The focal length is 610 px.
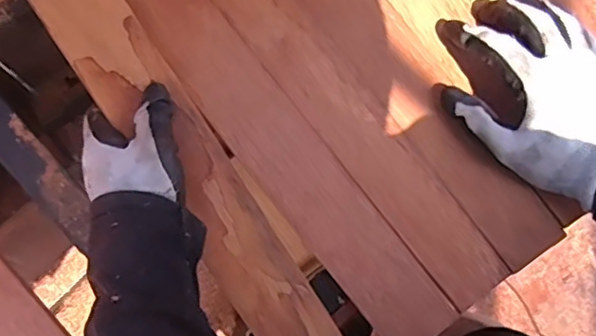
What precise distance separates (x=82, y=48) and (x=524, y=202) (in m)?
0.359

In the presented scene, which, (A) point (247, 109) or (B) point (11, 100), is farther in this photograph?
(B) point (11, 100)

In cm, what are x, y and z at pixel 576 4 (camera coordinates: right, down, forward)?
(22.9, -13.5, 50.9)

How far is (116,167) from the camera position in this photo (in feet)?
1.332

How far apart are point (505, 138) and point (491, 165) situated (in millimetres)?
36

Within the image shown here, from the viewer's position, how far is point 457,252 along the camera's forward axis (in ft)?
1.502

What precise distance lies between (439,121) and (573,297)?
3.307 ft

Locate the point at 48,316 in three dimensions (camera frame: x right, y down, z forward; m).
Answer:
(-0.184, 0.109, 0.441)

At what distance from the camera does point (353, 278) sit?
17.88 inches

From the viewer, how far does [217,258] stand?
0.447 m

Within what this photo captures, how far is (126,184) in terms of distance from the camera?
0.400m

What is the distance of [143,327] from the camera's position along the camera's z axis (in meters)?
0.356

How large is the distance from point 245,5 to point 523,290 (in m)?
1.043

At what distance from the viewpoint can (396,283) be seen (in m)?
0.452

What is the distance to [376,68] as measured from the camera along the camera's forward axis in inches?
19.20

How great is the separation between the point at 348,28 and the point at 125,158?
0.686 feet

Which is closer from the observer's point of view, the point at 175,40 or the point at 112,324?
the point at 112,324

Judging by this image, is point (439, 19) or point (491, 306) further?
point (491, 306)

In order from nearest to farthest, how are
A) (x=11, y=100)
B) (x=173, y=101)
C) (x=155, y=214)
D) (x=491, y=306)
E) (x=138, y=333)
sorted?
(x=138, y=333) → (x=155, y=214) → (x=173, y=101) → (x=11, y=100) → (x=491, y=306)

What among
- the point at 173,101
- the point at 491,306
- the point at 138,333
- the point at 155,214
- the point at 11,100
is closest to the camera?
the point at 138,333

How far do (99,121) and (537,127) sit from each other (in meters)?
0.319

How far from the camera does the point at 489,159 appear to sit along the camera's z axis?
47.3 centimetres

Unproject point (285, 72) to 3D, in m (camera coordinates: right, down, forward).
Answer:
(-0.010, -0.076, 0.484)
